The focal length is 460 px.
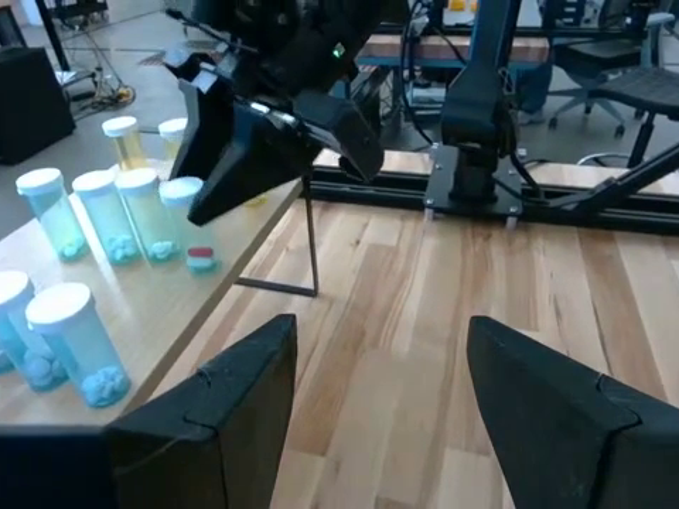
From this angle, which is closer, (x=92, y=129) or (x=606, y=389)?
(x=606, y=389)

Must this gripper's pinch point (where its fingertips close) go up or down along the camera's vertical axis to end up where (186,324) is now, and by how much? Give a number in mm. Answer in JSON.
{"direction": "down", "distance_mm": 21}

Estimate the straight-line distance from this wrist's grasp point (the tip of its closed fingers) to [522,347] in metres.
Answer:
0.032

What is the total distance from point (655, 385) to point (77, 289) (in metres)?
0.438

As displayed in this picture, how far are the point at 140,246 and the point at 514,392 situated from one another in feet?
0.969

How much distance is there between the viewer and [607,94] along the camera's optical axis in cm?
179.1

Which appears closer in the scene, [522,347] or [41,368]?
[522,347]

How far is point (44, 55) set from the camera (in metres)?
2.920

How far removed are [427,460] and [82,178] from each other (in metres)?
0.312

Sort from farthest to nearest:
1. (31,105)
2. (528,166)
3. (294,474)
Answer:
1. (31,105)
2. (528,166)
3. (294,474)

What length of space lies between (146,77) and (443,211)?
431.3 cm

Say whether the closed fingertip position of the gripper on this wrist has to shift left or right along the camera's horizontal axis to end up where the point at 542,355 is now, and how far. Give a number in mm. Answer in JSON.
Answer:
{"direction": "right", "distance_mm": 24}

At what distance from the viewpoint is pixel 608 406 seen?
6.3 centimetres

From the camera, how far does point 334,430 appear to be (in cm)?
36.7

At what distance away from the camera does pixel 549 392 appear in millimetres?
71

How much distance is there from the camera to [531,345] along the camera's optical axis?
87 mm

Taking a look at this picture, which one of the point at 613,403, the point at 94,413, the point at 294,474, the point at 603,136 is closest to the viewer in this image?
the point at 613,403

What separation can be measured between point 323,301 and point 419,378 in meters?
0.139

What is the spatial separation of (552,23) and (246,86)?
5.105 feet

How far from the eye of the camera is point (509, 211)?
0.576m

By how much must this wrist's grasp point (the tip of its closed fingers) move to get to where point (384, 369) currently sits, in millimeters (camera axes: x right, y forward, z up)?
(28, 306, -85)

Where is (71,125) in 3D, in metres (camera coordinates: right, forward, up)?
(-1.840, 3.169, 0.888)

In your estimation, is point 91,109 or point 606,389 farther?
point 91,109

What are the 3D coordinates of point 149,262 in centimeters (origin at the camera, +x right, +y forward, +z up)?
(-13.2, 32.1, -0.6)

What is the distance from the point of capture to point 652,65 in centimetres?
203.0

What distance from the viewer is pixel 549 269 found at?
517 mm

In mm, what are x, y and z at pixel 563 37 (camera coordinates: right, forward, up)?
(738, 1487, 715)
